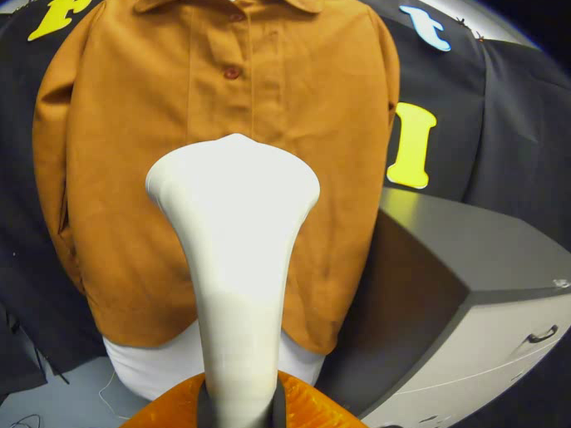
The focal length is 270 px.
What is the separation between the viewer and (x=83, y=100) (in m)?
0.216

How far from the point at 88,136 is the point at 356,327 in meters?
0.422

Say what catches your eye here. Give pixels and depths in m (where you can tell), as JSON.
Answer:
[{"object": "grey cabinet", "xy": [479, 281]}, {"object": "garment steamer", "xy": [233, 264], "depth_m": 0.104}, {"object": "jacket", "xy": [150, 104], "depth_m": 0.248}]

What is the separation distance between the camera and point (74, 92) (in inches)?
8.29

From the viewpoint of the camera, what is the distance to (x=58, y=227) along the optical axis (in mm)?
257

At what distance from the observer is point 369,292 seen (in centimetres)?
30.6

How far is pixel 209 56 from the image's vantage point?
24.4 centimetres

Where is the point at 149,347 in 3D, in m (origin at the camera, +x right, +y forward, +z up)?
(-0.187, 0.298, -0.209)

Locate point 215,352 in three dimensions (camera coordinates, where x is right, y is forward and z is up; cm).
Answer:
(-2.8, 9.6, -6.6)

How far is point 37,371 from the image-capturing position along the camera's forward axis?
713 mm

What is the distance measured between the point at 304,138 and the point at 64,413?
5.312ft

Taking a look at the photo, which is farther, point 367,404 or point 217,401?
point 367,404

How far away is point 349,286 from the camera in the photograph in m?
0.318

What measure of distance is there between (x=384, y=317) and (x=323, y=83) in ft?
0.975

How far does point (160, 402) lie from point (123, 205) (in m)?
0.242

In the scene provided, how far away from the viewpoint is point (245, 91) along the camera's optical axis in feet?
0.861

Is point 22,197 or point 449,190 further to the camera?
point 449,190

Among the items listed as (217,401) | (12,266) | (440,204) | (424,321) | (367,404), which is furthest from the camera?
(12,266)
